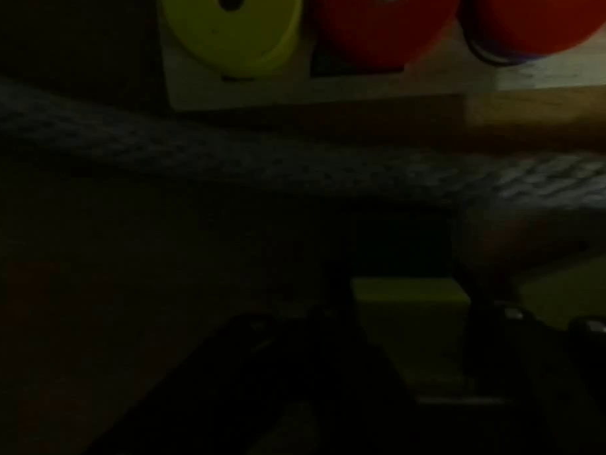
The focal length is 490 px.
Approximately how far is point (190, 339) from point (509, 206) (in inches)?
4.90

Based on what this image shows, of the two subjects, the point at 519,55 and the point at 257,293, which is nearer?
the point at 519,55

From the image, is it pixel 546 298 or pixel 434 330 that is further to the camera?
pixel 546 298

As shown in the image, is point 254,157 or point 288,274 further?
point 288,274

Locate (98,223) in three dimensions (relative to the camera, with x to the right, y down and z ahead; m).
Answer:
(-0.074, -0.001, 0.176)

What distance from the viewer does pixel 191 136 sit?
0.511 ft

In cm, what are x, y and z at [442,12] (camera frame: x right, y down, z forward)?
(3.6, -5.5, 12.5)

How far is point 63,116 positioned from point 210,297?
7.9cm

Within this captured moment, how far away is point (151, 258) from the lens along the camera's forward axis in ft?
0.587

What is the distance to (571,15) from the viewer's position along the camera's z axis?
123mm

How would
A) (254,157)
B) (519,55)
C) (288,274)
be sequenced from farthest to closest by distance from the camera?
(288,274) → (254,157) → (519,55)

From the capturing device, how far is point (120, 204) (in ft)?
0.572

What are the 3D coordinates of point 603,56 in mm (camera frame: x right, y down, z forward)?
(90, -51, 144)

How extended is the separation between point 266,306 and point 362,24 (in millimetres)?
104

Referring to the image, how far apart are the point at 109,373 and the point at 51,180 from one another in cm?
7.7

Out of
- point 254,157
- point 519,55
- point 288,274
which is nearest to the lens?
point 519,55

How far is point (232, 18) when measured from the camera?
12.8 cm

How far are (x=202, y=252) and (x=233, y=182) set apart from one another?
0.106 ft

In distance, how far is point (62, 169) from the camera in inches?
6.77

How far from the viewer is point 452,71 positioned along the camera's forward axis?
0.148m

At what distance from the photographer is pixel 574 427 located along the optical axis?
77 millimetres

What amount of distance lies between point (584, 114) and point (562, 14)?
0.163 ft

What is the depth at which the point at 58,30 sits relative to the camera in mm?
160
